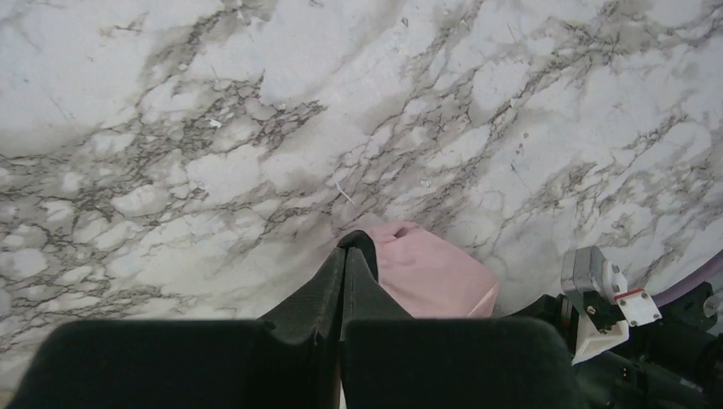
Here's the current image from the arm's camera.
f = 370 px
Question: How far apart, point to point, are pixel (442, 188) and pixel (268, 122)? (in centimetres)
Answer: Somewhere around 17.2 centimetres.

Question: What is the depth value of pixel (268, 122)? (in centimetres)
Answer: Somewhere near 30.6 centimetres.

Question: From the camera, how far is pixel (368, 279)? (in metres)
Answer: Estimated at 0.107 metres.

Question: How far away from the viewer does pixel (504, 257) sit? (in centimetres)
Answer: It's 39.5 centimetres away.

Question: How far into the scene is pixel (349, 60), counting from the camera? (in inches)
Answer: The depth is 12.5 inches.

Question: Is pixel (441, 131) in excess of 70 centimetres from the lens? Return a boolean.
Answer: false

